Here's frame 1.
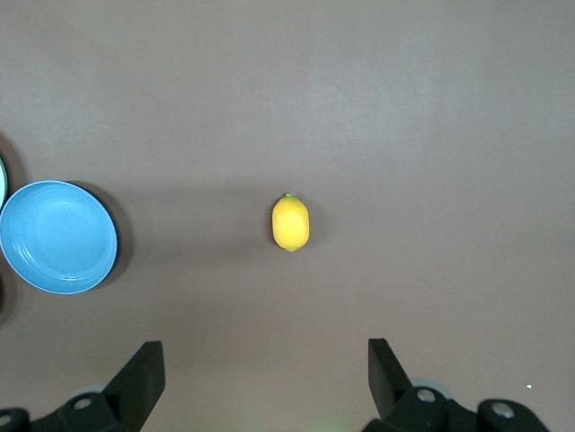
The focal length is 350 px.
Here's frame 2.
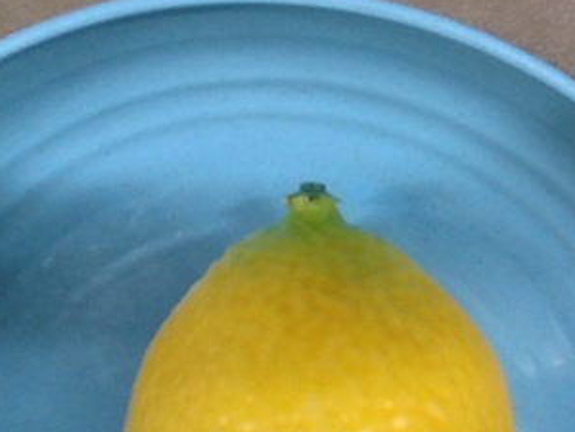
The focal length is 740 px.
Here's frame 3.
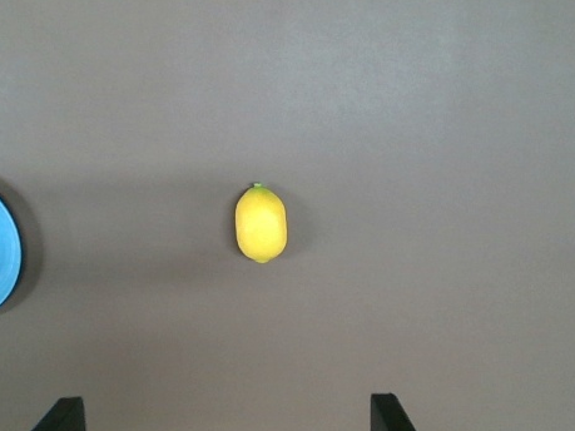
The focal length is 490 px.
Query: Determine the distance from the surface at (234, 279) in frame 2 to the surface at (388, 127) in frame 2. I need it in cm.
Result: 4
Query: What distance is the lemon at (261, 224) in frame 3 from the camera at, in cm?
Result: 54
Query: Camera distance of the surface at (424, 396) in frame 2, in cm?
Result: 10
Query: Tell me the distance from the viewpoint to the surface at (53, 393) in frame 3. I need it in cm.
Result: 63
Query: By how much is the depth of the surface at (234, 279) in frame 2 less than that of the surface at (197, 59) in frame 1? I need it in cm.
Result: 43
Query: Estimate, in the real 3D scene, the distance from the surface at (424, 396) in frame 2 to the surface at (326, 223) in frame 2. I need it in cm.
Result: 4
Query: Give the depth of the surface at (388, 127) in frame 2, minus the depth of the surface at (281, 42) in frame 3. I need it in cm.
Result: -43
